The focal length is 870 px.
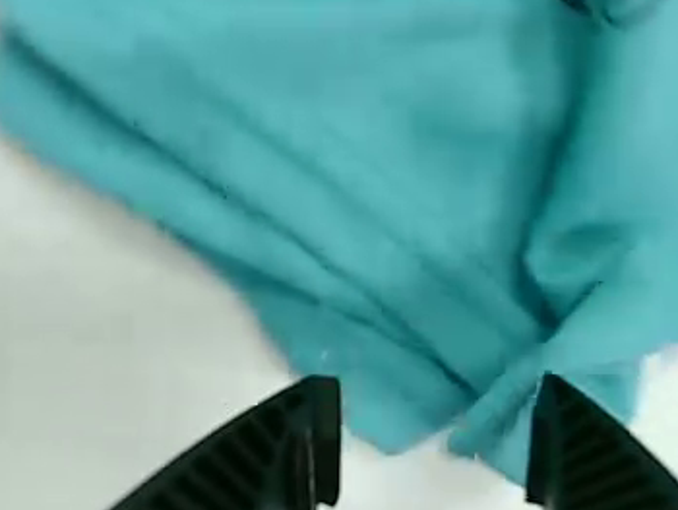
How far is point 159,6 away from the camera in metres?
0.155

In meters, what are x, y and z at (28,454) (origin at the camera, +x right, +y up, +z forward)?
(-0.069, -0.044, 0.196)

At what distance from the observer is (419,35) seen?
0.154 m

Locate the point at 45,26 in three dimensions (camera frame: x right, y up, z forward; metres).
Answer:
(-0.051, 0.040, 0.157)

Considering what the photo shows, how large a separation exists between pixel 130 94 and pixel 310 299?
52mm

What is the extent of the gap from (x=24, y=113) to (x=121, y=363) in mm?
54

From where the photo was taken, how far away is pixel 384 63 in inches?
6.17

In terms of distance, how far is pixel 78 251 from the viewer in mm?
176

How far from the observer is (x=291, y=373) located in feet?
0.602

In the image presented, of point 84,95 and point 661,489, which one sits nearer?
point 661,489

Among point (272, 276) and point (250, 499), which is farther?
point (272, 276)

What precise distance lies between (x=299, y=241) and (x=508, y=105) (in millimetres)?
47

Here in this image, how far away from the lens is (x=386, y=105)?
0.161 m

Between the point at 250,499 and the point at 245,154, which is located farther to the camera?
the point at 245,154

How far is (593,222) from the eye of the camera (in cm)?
16.1

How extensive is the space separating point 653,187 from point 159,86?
9.1cm

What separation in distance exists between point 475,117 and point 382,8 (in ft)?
0.085

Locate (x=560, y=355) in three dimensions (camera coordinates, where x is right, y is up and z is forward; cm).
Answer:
(4.1, -1.9, 15.9)

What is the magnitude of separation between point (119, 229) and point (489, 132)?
0.243 ft

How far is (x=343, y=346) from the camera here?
0.585 feet

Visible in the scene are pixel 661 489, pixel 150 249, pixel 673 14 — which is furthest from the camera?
pixel 150 249

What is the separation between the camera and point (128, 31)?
6.15 inches

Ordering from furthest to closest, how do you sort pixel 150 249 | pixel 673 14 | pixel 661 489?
pixel 150 249, pixel 673 14, pixel 661 489
